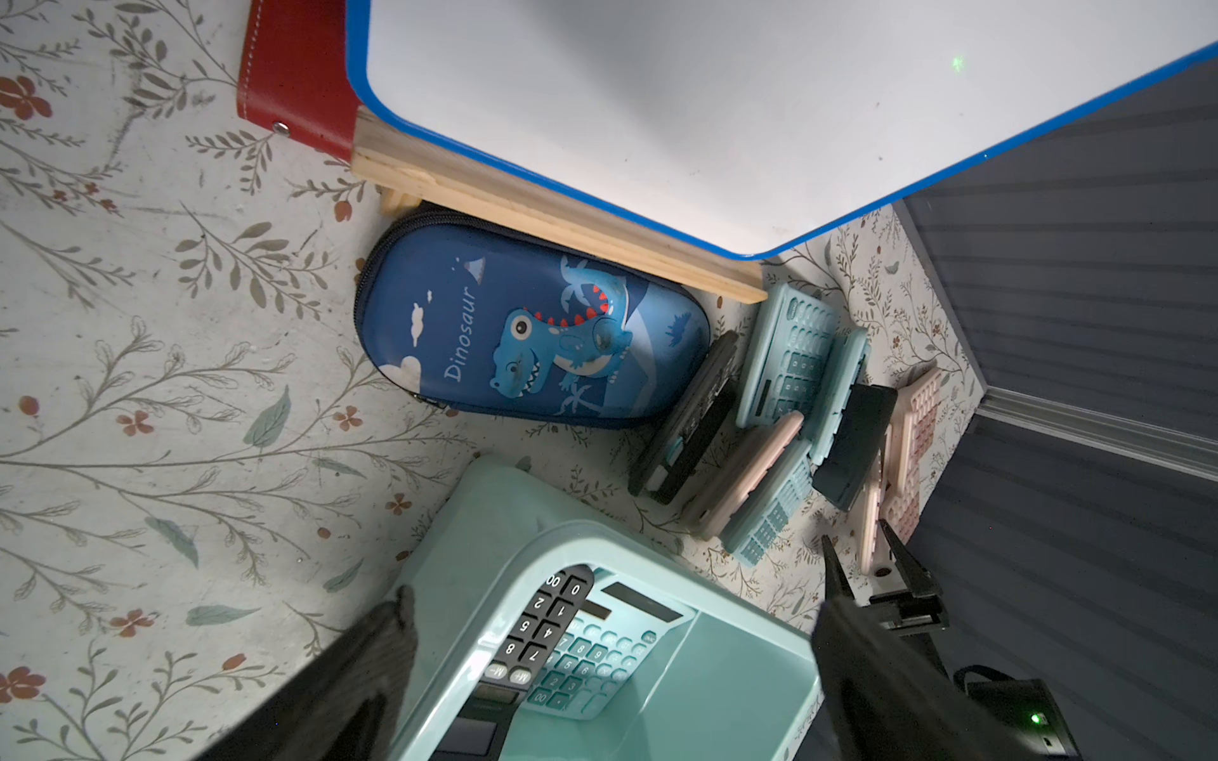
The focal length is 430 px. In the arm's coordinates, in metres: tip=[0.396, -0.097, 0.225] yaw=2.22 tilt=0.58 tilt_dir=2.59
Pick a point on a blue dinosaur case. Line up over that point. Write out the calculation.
Blue dinosaur case: pixel (527, 337)
Where the gripper would land: (445, 399)
Gap right in the image ~ 0.047 m
Gap up in the image ~ 0.031 m
Image right, in the arm's axes = (cos(yaw), sin(yaw)) = (cos(2.22), sin(2.22)) = (-0.605, 0.797)
Image up, in the arm's axes = (-sin(yaw), cos(yaw)) = (-0.797, -0.605)
Move = gap right * image right + gap up * image up = 0.047 * (-0.605, 0.797) + 0.031 * (-0.797, -0.605) = (-0.053, 0.019) m
New position = tip + move = (0.396, -0.097) + (-0.053, 0.019) = (0.343, -0.078) m
Length of the move = sqrt((-0.053)**2 + 0.019**2) = 0.056 m
Already lined up (within 0.02 m)? 0.056 >= 0.02, so no
